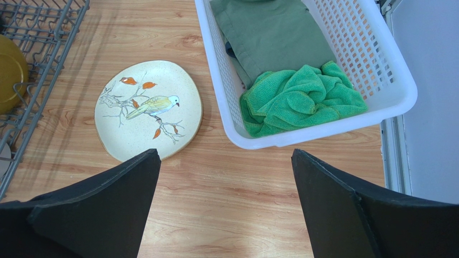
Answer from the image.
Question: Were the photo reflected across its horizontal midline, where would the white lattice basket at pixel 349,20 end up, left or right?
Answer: right

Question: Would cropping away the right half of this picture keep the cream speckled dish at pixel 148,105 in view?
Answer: yes

